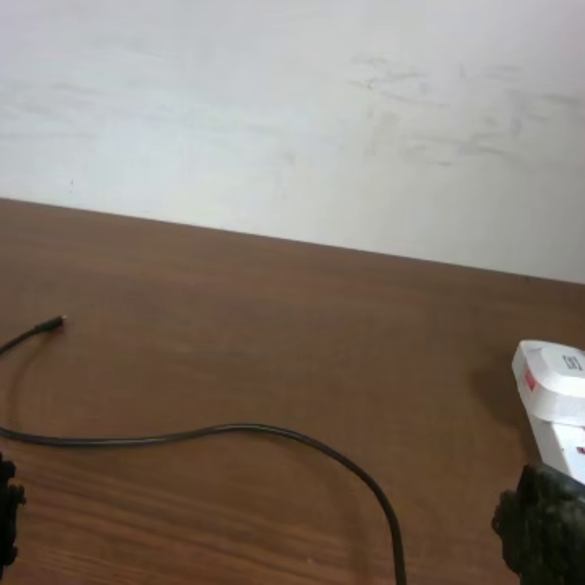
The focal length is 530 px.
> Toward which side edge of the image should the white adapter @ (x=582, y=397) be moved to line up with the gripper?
Left
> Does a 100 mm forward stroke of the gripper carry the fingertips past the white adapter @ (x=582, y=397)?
No
